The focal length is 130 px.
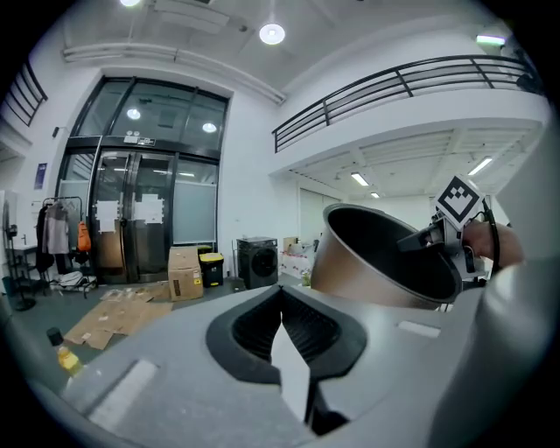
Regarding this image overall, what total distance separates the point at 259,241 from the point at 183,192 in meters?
1.849

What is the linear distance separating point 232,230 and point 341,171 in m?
3.342

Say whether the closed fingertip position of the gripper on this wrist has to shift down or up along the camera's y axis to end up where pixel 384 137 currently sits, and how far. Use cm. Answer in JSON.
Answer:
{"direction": "up", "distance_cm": 128.0}

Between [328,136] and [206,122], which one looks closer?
[328,136]

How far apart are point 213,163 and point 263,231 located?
6.484 ft

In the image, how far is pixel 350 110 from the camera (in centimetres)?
172.9

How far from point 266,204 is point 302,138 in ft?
5.658

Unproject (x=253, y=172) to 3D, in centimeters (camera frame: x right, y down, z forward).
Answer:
(-57.5, -116.9, 296.3)

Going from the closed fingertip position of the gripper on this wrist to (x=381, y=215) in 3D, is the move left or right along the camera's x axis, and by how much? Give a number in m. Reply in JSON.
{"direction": "right", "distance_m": 0.223}

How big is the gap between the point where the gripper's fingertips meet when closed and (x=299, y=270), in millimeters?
2890

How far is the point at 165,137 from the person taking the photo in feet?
6.293

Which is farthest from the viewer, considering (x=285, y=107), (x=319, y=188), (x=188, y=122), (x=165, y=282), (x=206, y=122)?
(x=319, y=188)

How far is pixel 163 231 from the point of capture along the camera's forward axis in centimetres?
202.1

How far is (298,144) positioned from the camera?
2454 millimetres

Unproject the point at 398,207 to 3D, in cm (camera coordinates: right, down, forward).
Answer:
(539.4, -65.2, 465.4)

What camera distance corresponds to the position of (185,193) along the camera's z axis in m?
2.319

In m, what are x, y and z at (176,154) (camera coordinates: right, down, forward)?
(-2.031, -1.365, 2.081)

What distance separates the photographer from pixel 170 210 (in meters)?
2.104

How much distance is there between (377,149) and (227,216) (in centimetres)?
333.8

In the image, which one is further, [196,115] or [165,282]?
[196,115]

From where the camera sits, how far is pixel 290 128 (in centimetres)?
285.4

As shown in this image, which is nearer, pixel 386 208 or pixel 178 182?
pixel 178 182

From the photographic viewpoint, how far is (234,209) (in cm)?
269.4

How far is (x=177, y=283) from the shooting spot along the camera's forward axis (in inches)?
58.92

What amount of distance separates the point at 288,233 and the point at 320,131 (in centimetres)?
258.7

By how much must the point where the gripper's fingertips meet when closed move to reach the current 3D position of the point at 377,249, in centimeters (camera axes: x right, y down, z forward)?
(22.1, 1.0, 14.7)

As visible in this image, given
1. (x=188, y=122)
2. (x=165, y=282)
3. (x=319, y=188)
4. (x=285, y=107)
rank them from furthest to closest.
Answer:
(x=319, y=188) → (x=285, y=107) → (x=188, y=122) → (x=165, y=282)
